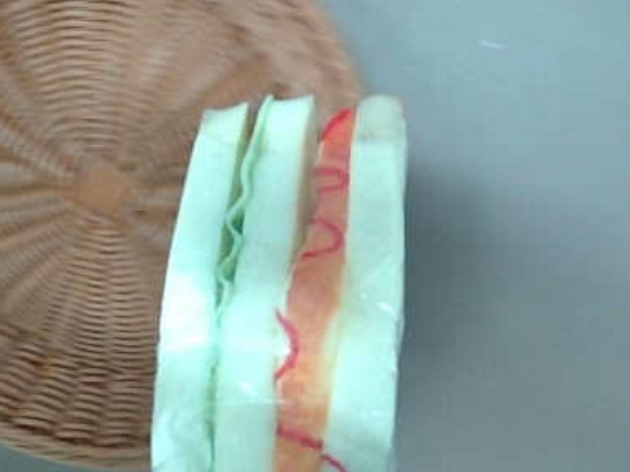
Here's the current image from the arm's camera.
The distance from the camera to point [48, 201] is 0.36 meters.
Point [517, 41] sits 0.31 meters from the camera.
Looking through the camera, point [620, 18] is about 0.31 meters away.
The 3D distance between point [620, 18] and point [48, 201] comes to 0.31 meters.
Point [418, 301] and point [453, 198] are 0.06 meters apart.
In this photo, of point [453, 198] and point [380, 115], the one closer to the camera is point [380, 115].
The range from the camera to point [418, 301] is 0.35 meters.
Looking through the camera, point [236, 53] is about 0.32 meters away.
